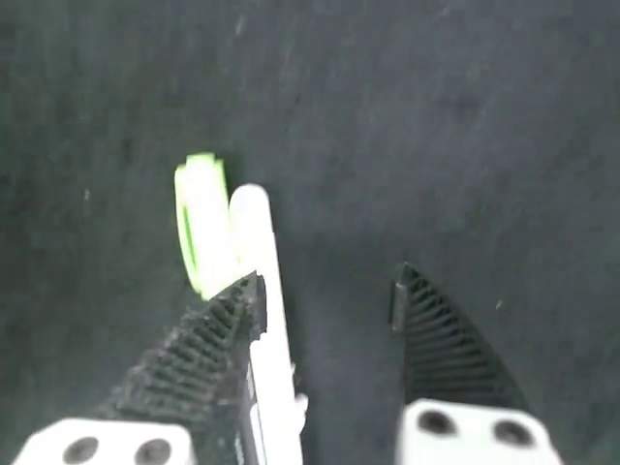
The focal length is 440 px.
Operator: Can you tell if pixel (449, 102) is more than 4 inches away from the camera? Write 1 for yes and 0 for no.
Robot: 1
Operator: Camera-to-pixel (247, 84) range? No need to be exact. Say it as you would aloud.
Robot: Five inches.
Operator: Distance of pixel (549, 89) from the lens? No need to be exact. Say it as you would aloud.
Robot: Five inches.
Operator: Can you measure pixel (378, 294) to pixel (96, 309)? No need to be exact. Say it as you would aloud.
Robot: Four inches.
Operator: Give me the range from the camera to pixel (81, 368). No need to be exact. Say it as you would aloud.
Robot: Six inches.
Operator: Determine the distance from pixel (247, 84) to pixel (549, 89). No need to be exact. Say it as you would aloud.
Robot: Four inches.
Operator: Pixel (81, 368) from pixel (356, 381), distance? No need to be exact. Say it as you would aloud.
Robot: Four inches.
